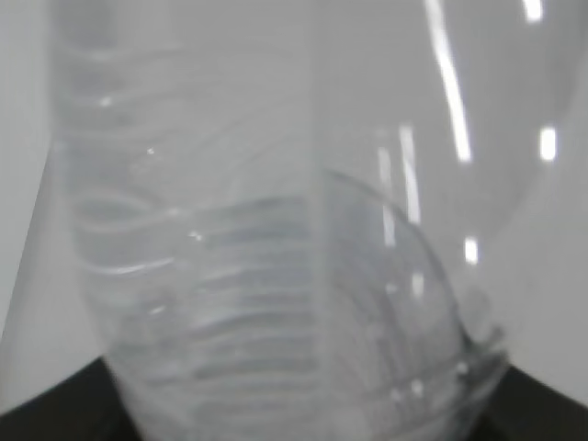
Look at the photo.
please estimate depth for the surface at column 46, row 293
Reply in plain English. 44.8 cm.
Estimate how far from the lens the surface at column 566, row 335 is. Reply in plain English. The surface at column 566, row 335 sits about 32.4 cm away.
Tell me the distance from the viewpoint to the surface at column 12, row 343. Reply in plain English. The camera is 42.9 cm from the surface at column 12, row 343.
Tell me the distance from the viewpoint to the surface at column 6, row 28. Reply in plain English. 49.0 cm from the camera.
How far off is the surface at column 50, row 344 from whoever took this picture? Reply in plain English. Around 42.6 cm.
depth from camera for the surface at column 21, row 279
Reply in plain English. 45.5 cm.
Please report the distance between the lens and the surface at column 44, row 222. Reply in plain English. 48.0 cm.
